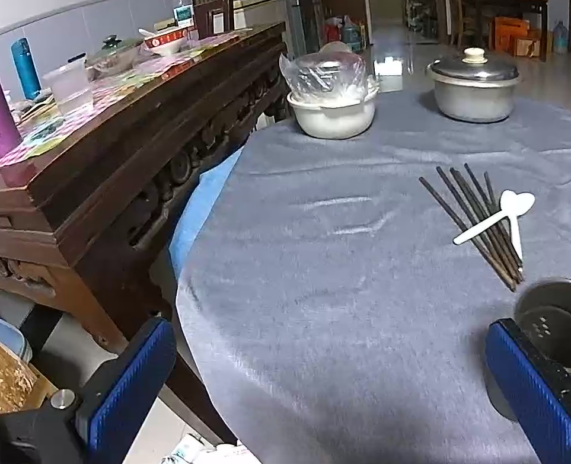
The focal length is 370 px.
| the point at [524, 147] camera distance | 541 mm |
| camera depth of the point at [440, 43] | 3938 mm |
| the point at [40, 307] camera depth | 1242 mm |
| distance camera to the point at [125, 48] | 782 mm |
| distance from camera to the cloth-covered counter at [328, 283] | 402 mm |
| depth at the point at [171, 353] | 114 mm |
